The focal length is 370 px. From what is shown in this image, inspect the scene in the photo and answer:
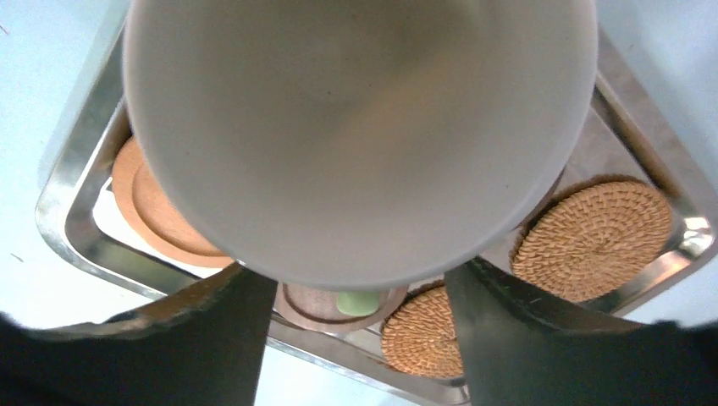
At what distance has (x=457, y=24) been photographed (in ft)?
0.302

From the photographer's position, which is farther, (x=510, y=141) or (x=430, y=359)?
(x=430, y=359)

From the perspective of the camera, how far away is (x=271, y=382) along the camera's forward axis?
293 millimetres

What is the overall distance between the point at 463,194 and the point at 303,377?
10.25 inches

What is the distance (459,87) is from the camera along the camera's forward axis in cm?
9.4

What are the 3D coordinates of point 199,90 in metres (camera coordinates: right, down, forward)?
(-0.039, -0.027, 0.087)

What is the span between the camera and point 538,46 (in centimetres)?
7.7

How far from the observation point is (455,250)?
0.082 metres

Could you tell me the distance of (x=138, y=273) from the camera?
0.211 metres

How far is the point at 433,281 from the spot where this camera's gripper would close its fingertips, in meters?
0.112

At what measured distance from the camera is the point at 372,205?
0.309ft

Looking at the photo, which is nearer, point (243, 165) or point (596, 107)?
point (243, 165)

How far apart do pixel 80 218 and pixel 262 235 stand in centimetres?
15.9

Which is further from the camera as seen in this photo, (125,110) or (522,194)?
(125,110)

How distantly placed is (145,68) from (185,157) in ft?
0.067

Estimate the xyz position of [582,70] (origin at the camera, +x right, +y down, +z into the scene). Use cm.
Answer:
(4.4, -2.7, 7.2)

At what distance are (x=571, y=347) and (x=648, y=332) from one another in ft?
0.061

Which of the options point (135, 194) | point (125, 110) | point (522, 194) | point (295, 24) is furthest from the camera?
point (135, 194)

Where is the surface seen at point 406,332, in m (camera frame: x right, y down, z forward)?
(0.032, 0.093, 0.263)

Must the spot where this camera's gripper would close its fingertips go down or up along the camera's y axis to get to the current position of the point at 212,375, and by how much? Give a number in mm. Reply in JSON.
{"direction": "down", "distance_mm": 24}

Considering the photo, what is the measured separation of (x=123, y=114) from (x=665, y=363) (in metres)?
0.194

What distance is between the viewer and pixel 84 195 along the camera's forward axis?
18.0cm

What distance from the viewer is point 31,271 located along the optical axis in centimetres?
20.9

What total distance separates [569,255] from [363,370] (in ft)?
0.565

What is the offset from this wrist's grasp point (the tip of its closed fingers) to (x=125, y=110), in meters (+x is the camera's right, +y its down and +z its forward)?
(-0.103, -0.059, 0.009)

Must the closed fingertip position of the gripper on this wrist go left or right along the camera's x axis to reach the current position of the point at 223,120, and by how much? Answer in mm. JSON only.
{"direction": "left", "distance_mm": 34}

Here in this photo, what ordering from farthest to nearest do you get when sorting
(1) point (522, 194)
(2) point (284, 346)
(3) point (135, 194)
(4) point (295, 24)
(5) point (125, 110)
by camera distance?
(2) point (284, 346)
(3) point (135, 194)
(5) point (125, 110)
(4) point (295, 24)
(1) point (522, 194)
